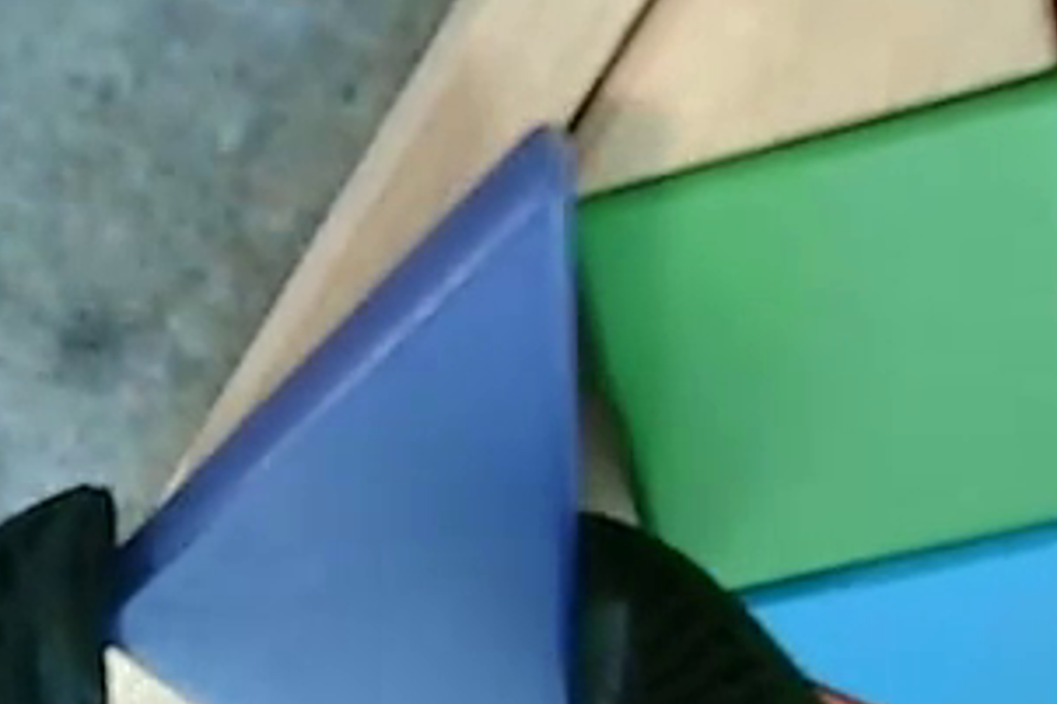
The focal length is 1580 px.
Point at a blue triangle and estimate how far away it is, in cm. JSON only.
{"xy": [351, 590], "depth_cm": 11.2}
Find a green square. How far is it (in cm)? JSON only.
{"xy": [855, 344], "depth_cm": 11.3}
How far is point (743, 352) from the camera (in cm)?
11.3
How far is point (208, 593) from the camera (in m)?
0.112
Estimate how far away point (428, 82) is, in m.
0.110
